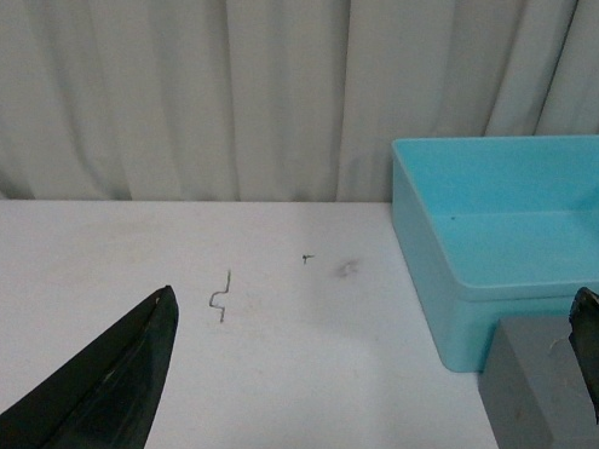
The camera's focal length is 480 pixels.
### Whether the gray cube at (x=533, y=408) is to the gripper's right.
Yes.

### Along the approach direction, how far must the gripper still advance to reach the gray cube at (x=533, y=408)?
That'd be 106 millimeters.

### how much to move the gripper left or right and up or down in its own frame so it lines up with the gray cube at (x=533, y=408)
Move 119 millimeters right and 188 millimeters down.

